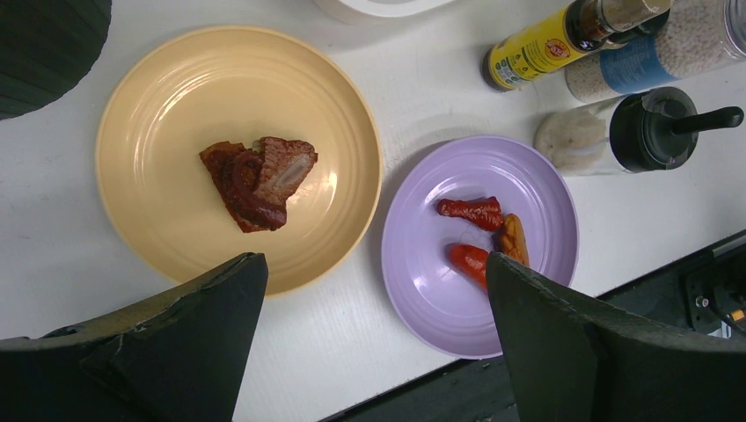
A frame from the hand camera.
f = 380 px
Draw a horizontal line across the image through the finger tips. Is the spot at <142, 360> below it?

yes

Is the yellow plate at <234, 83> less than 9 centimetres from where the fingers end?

no

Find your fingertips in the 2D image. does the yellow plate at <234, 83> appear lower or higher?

higher

